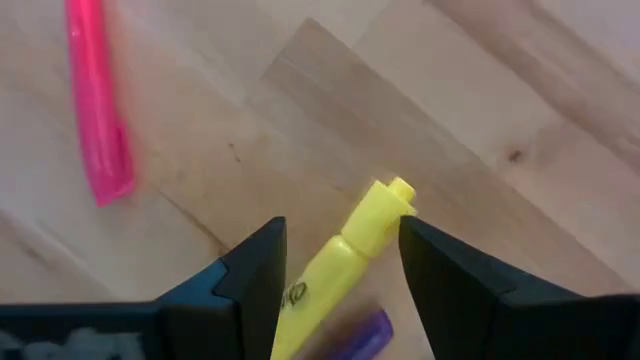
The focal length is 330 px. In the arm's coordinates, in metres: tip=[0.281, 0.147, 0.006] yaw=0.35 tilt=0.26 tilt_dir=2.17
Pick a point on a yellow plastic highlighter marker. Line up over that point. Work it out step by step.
Yellow plastic highlighter marker: pixel (344, 254)
Where the gripper would land: (348, 223)
Offset right in the picture: about -0.002 m
Offset up in the picture: about -0.011 m
Picture right, in the arm's axes = (cos(yaw), sin(yaw)) = (cos(0.35), sin(0.35)) = (0.939, 0.343)
Picture up, in the arm's axes = (-sin(yaw), cos(yaw)) = (-0.343, 0.939)
Move = offset right * picture right + offset up * picture up = -0.002 * (0.939, 0.343) + (-0.011) * (-0.343, 0.939) = (0.002, -0.011) m
Goal = tip + move = (0.281, 0.147) + (0.002, -0.011) = (0.283, 0.136) m
Length of the move = sqrt(0.002^2 + (-0.011)^2) = 0.011 m
Already lined up (within 0.02 m)? 0.011 < 0.02, so yes
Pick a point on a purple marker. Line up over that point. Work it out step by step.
Purple marker: pixel (362, 335)
Where the gripper would land: (348, 223)
Offset right in the picture: about 0.006 m
Offset up in the picture: about -0.048 m
Picture right, in the arm's axes = (cos(yaw), sin(yaw)) = (cos(0.35), sin(0.35)) = (0.939, 0.343)
Picture up, in the arm's axes = (-sin(yaw), cos(yaw)) = (-0.343, 0.939)
Move = offset right * picture right + offset up * picture up = 0.006 * (0.939, 0.343) + (-0.048) * (-0.343, 0.939) = (0.022, -0.043) m
Goal = tip + move = (0.281, 0.147) + (0.022, -0.043) = (0.303, 0.104) m
Length of the move = sqrt(0.022^2 + (-0.043)^2) = 0.048 m
Already lined up (within 0.02 m)? 0.048 >= 0.02, so no
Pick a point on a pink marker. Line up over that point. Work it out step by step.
Pink marker: pixel (97, 100)
Where the gripper would land: (348, 223)
Offset right in the picture: about -0.093 m
Offset up in the picture: about 0.045 m
Picture right, in the arm's axes = (cos(yaw), sin(yaw)) = (cos(0.35), sin(0.35)) = (0.939, 0.343)
Picture up, in the arm's axes = (-sin(yaw), cos(yaw)) = (-0.343, 0.939)
Move = offset right * picture right + offset up * picture up = -0.093 * (0.939, 0.343) + 0.045 * (-0.343, 0.939) = (-0.103, 0.010) m
Goal = tip + move = (0.281, 0.147) + (-0.103, 0.010) = (0.178, 0.157) m
Length of the move = sqrt((-0.103)^2 + 0.010^2) = 0.103 m
Already lined up (within 0.02 m)? 0.103 >= 0.02, so no
